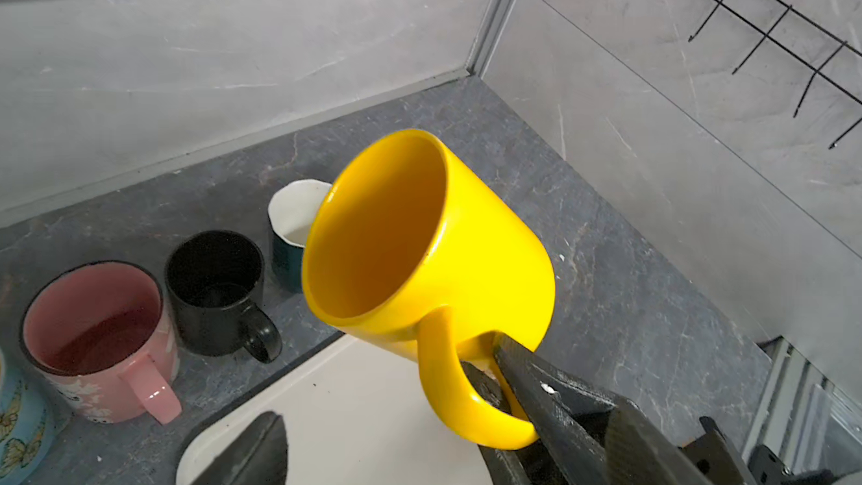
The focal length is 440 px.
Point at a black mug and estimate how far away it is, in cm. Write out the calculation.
Location: (212, 274)
Edges: (205, 231), (232, 352)
Apparent size = √((232 − 205)² + (352 − 231)²) = 124 px
Actual size ≈ 11.6 cm
Distance from the camera = focal length × actual size / apparent size = 440 × 11.6 / 124 = 41.2 cm
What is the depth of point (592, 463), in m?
0.14
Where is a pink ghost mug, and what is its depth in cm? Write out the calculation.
Location: (95, 330)
Edges: (95, 262), (103, 422)
Apparent size = √((103 − 95)² + (422 − 262)²) = 160 px
Actual size ≈ 12.6 cm
Distance from the camera = focal length × actual size / apparent size = 440 × 12.6 / 160 = 34.6 cm
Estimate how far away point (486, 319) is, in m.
0.17
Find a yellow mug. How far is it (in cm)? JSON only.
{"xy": [424, 265], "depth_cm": 14.3}
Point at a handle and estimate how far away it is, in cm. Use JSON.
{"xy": [485, 425], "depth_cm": 13.6}
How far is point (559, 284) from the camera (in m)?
0.65
